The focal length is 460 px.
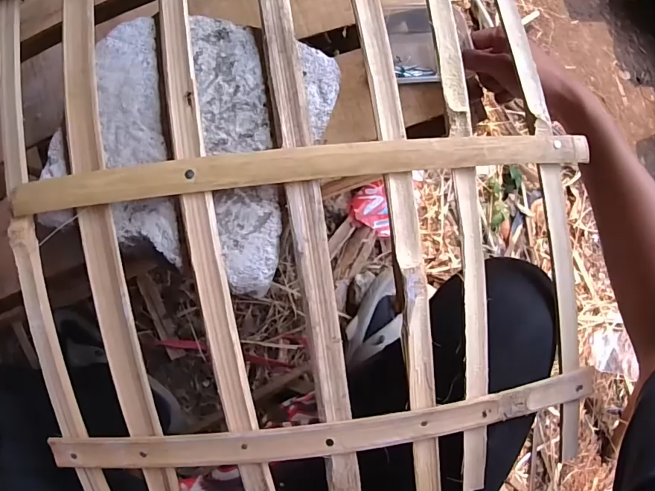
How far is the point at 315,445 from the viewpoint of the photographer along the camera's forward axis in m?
0.31

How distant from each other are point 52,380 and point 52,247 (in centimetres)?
12.7

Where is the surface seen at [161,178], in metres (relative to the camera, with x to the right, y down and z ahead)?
(-0.110, -0.045, 0.288)

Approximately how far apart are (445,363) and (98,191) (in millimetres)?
279

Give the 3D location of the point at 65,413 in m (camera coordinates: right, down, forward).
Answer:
(-0.194, 0.127, 0.285)

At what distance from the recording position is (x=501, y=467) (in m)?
0.37

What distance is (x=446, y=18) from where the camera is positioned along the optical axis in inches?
13.19

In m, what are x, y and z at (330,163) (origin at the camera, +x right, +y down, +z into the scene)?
(0.002, -0.056, 0.309)

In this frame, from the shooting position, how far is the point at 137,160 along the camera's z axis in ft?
0.98

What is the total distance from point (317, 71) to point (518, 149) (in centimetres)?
16.8

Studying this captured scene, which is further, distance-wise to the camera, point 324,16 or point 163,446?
point 324,16

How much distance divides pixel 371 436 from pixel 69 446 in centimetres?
22.6

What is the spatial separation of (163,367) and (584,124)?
0.68 metres

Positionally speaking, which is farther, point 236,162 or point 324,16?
point 324,16

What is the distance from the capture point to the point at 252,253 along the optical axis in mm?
315

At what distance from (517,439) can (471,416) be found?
0.303 ft

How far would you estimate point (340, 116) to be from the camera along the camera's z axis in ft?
1.41

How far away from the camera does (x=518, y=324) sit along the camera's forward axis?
0.36 meters

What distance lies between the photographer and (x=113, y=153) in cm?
29.6

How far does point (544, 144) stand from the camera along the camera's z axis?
0.34 metres
